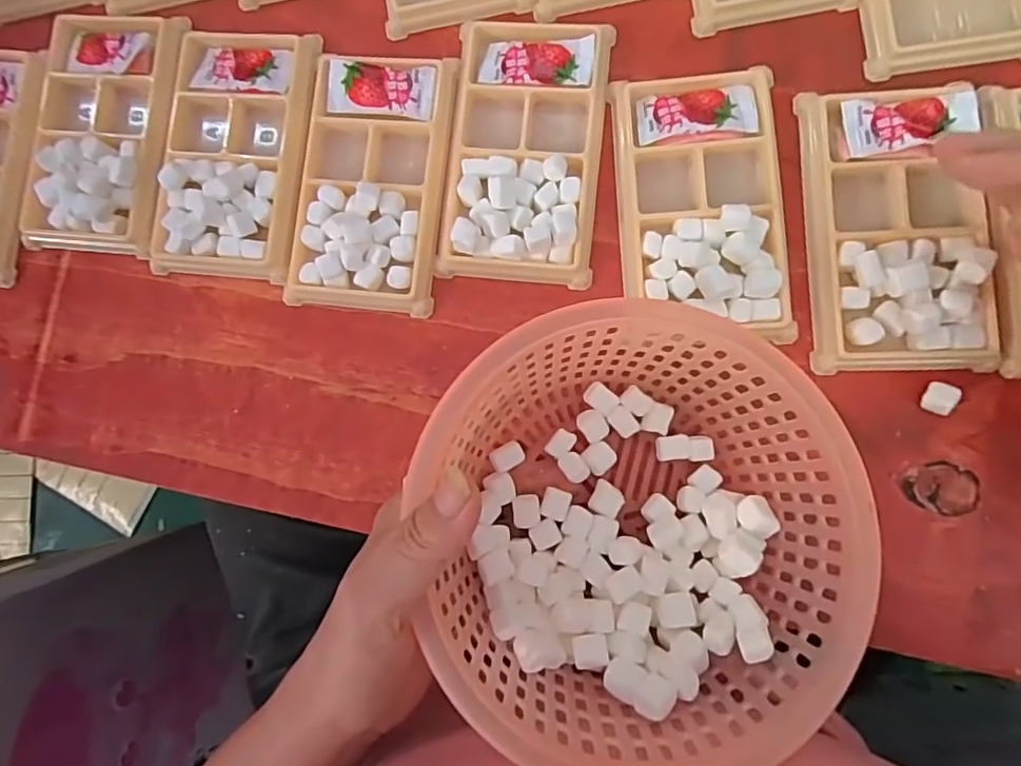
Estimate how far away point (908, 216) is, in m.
0.263
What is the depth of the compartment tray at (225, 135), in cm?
31.4
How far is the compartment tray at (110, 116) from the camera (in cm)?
32.3
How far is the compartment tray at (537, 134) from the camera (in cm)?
29.4
